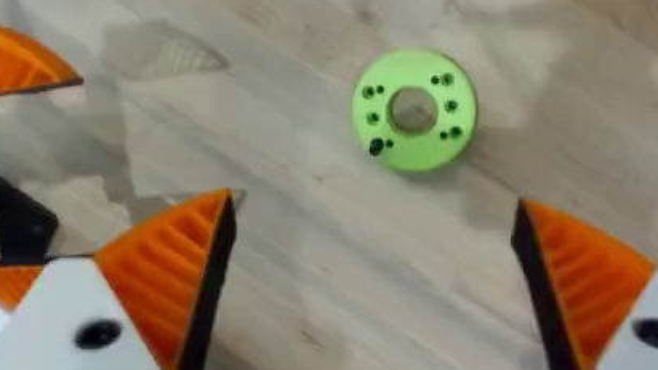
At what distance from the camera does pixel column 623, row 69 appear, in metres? Roughly 0.389 metres.
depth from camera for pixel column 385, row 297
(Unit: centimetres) 48.0 centimetres from the camera.
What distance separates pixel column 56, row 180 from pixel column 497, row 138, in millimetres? Somewhere around 379 millimetres.
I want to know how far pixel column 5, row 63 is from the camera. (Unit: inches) Maybe 12.1 inches.
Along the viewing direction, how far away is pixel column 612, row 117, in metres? 0.399 metres, roughly.
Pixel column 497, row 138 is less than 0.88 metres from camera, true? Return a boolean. True
